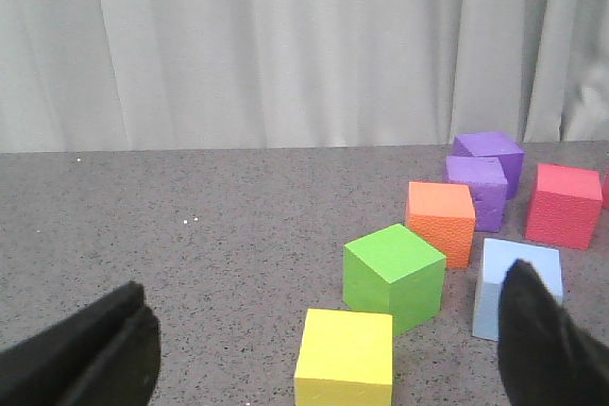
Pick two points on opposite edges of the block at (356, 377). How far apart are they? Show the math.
Physical size ≈ 5.9 cm
Edge pixels: (294, 373), (392, 380)
Size in the image = sqrt((392 - 294)^2 + (380 - 373)^2) = 98 px
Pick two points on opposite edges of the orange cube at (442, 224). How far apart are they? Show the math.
Physical size ≈ 6.2 cm
Edge pixels: (406, 223), (474, 226)
Size in the image = sqrt((474 - 406)^2 + (226 - 223)^2) = 68 px
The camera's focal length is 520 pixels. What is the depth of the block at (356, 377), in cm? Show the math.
Depth = focal length * physical size / size in the image = 520 * 5.9 / 98 = 31.3 cm
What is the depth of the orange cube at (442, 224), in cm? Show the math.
Depth = focal length * physical size / size in the image = 520 * 6.2 / 68 = 47.4 cm
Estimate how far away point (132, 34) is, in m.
0.641
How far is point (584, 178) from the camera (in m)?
0.539
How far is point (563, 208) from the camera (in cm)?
51.9
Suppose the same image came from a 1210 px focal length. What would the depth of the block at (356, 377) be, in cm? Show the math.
Depth = focal length * physical size / size in the image = 1210 * 5.9 / 98 = 72.8 cm
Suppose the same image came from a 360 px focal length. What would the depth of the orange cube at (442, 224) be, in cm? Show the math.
Depth = focal length * physical size / size in the image = 360 * 6.2 / 68 = 32.8 cm
